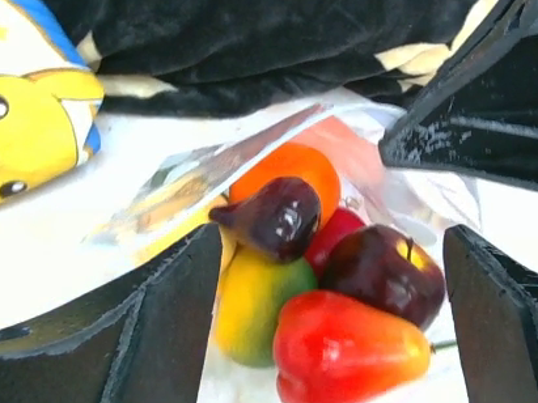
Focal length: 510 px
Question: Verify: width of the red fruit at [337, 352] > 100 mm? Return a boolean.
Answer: False

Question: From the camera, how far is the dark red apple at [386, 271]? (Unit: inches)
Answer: Maybe 11.7 in.

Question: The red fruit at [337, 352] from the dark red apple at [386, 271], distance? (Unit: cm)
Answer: 6.7 cm

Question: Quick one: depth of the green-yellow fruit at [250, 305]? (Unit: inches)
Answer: I'd say 11.5 in.

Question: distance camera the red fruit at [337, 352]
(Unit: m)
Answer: Looks like 0.243 m.

